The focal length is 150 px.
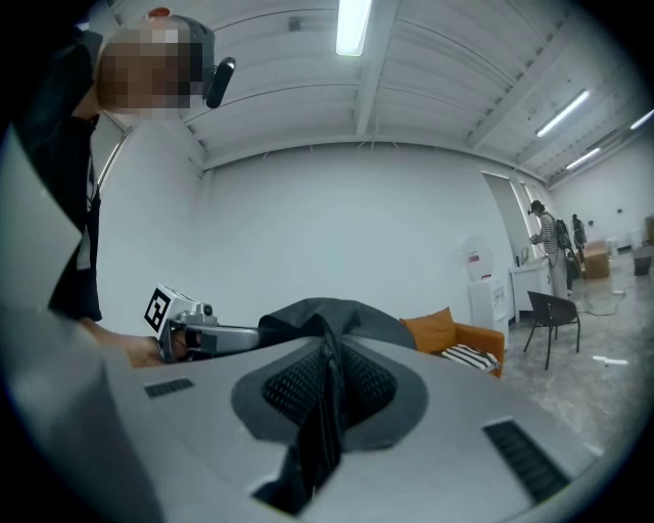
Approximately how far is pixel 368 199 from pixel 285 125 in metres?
1.26

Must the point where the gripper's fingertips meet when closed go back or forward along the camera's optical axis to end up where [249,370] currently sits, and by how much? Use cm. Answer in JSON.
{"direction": "back", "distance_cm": 5.2}

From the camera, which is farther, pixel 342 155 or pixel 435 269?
pixel 342 155

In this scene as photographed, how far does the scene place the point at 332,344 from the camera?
0.10m

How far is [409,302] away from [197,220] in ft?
7.94

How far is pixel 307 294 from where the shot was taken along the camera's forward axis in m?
1.34

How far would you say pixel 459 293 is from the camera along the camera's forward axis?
54.65 inches

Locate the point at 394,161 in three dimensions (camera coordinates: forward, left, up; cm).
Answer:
(165.4, -78.8, 121.3)

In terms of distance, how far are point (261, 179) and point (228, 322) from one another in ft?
5.09

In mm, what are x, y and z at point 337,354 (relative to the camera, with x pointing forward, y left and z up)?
(96, -4, -66)

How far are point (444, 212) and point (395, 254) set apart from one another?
0.88 m

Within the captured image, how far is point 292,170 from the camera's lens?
157.0 cm

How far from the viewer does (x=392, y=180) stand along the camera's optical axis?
1.60 metres

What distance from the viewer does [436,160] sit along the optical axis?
1.71 metres

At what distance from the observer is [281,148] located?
1.48 m

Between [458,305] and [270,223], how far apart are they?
2174 millimetres

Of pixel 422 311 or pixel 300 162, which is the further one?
pixel 300 162

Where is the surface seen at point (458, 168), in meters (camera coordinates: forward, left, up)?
(1.727, -1.910, 1.377)

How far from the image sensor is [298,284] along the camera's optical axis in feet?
4.45

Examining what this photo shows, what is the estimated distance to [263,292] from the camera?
1.33 m

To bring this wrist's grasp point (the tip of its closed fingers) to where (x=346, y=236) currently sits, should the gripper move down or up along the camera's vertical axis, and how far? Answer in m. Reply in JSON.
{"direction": "up", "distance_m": 0.270}

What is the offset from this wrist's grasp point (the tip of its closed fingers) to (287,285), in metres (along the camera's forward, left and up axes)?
(1.245, 0.391, -0.186)

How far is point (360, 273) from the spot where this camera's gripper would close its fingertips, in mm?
1319

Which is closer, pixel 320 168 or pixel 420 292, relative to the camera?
pixel 420 292

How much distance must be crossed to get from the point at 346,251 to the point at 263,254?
0.80 m
